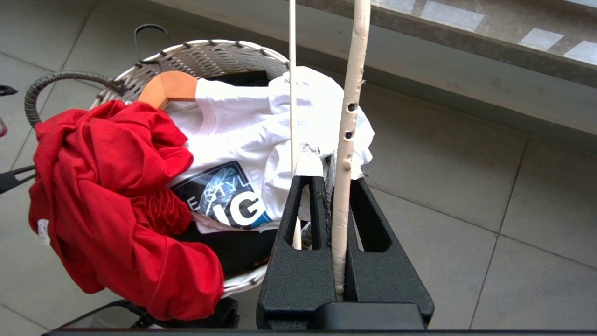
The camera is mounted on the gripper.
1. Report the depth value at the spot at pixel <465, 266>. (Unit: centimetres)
64.3 cm
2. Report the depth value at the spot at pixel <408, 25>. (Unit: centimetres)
47.0 cm
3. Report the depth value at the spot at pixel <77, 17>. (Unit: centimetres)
86.1 cm
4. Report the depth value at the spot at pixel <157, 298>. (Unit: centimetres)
33.6 cm
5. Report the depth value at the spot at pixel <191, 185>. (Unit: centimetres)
37.8 cm
